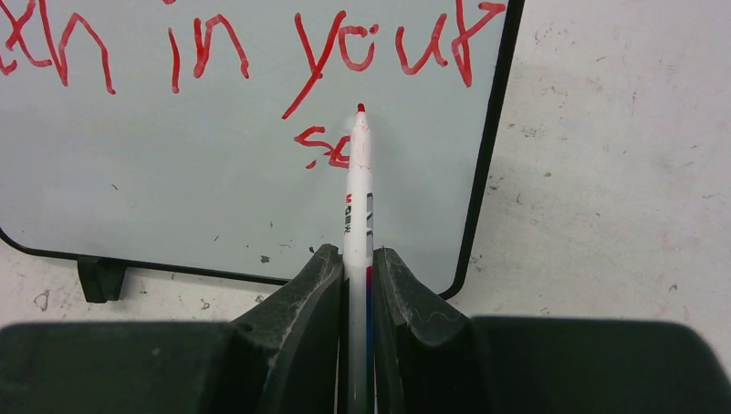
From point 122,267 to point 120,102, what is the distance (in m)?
0.127

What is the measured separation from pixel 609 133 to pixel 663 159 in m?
0.040

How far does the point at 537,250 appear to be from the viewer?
0.267 metres

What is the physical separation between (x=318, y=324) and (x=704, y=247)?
299mm

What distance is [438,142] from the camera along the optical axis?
18.1 centimetres

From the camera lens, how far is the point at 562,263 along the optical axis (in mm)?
263

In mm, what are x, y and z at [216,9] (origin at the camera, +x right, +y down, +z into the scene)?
(-61, -82, 162)

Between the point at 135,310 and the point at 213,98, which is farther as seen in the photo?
the point at 135,310

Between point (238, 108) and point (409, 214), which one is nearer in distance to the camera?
point (238, 108)

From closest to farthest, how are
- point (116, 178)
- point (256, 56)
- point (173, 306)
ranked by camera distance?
point (256, 56) → point (116, 178) → point (173, 306)

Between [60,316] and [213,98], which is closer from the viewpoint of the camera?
[213,98]

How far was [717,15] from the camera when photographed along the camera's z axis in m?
0.318

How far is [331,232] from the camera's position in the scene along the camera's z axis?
0.220 m

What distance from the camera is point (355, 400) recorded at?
10.7 cm

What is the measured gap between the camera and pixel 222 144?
198 mm

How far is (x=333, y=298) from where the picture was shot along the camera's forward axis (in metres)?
0.098

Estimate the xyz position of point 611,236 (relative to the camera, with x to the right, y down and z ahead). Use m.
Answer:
(0.168, 0.020, 0.267)

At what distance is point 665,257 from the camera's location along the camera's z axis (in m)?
0.261

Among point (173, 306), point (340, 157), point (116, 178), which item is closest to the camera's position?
point (340, 157)

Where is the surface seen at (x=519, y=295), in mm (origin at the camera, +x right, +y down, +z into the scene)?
(101, 58, 258)

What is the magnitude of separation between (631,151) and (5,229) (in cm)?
43.0

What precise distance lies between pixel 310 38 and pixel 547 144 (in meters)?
0.203

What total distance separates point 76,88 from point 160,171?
54 millimetres
